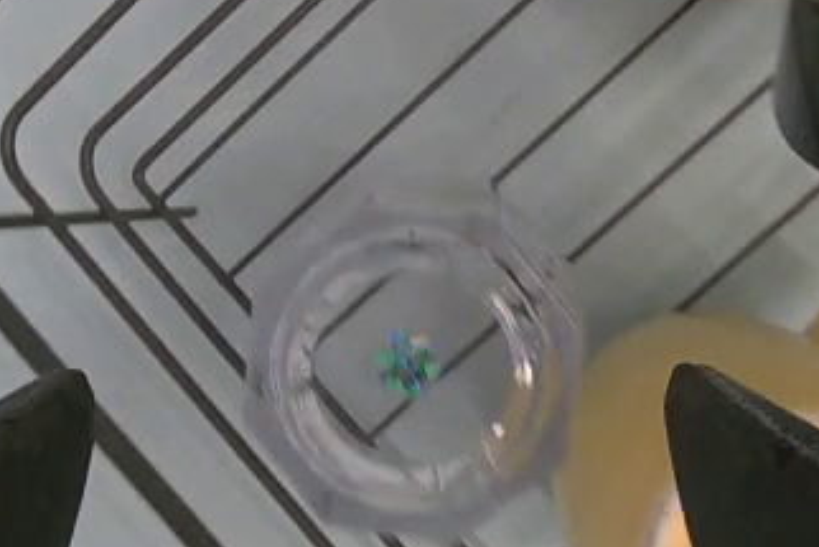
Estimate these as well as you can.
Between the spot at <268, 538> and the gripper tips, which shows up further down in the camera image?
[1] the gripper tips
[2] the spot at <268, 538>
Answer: [2]
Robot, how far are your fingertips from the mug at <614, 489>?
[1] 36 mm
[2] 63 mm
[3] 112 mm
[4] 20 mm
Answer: [2]
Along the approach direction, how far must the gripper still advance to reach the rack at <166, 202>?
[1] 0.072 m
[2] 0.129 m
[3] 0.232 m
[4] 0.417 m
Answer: [2]
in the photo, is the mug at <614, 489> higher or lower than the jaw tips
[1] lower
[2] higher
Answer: [1]
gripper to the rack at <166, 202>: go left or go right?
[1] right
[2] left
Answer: [2]
